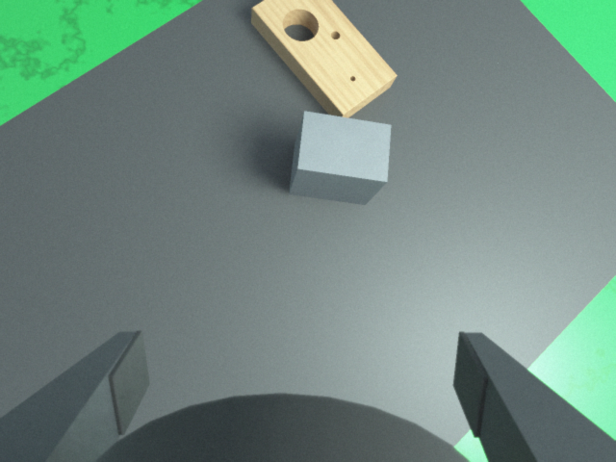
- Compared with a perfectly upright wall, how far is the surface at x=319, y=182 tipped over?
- Roughly 0°
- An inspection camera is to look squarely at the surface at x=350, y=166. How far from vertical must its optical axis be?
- Roughly 0°
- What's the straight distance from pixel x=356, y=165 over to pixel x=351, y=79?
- Roughly 0.105 metres
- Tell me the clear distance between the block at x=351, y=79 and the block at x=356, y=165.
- Roughly 0.023 metres
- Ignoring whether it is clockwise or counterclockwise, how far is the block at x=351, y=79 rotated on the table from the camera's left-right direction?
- Roughly 50°
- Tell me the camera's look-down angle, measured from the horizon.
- Roughly 75°
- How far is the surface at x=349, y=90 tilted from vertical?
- Roughly 90°
